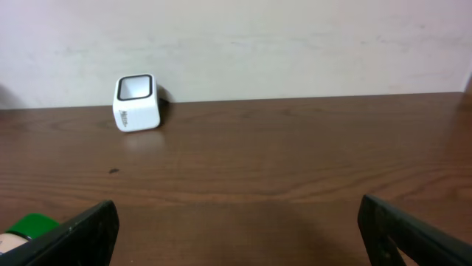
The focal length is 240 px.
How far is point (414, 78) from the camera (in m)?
0.563
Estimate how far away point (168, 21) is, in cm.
51.5
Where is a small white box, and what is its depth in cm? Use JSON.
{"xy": [135, 100], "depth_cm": 47.1}
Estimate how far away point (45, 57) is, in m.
0.564
